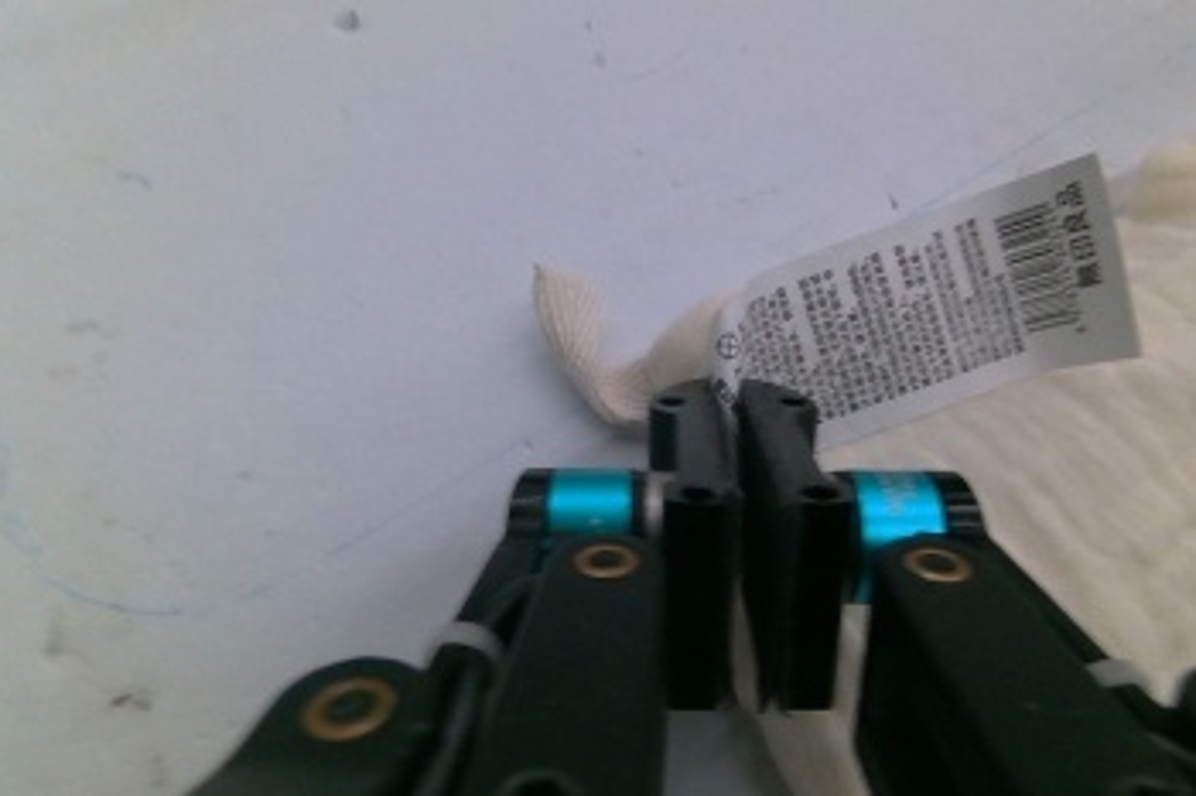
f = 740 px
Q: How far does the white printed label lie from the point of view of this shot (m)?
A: Around 0.108 m.
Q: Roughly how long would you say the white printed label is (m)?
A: Best guess, 0.060 m.
